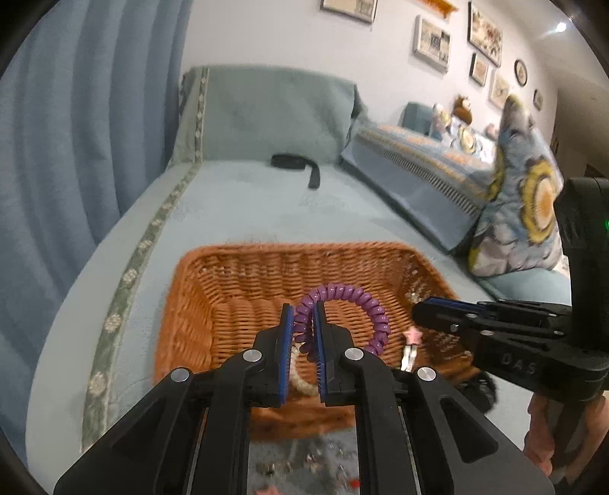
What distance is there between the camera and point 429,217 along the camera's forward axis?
0.538 m

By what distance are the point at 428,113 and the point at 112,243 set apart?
147.4 centimetres

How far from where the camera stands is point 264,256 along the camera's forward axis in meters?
0.258

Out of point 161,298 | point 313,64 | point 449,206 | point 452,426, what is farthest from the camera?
point 313,64

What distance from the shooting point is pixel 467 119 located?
3.691ft

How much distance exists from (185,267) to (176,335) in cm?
7.7

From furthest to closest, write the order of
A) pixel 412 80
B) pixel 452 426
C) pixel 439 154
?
pixel 412 80, pixel 439 154, pixel 452 426

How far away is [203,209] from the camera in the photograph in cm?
47.4

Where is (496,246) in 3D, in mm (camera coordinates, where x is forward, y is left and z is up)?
(343, -376, 10)

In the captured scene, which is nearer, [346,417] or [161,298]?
[346,417]

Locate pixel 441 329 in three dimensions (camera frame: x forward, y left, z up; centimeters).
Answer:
(13.1, -9.2, -5.2)

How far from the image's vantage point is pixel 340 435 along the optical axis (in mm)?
155

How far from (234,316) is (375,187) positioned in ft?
2.270

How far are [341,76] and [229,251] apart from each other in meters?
1.204

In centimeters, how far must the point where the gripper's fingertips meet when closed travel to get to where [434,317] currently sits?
9.0

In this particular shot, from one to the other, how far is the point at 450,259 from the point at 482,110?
5.650 feet

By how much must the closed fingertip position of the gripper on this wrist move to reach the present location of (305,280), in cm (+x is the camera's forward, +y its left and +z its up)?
(14.5, -0.1, 0.1)

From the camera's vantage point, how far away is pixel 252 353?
0.262 feet

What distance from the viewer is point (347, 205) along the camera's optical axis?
0.596 meters

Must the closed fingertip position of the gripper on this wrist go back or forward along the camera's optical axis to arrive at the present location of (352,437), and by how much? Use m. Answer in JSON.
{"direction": "forward", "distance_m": 0.024}

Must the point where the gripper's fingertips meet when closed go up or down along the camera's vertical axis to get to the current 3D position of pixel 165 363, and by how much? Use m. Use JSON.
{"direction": "down", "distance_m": 0.044}

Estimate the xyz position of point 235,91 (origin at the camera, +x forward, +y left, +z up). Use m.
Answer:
(0.793, 0.292, 0.682)

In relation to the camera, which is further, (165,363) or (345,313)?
(345,313)

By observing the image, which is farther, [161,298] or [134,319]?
[161,298]

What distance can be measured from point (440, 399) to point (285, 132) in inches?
40.66

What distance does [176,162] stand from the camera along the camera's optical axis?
0.825 metres

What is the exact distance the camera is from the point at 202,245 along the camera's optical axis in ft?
1.181
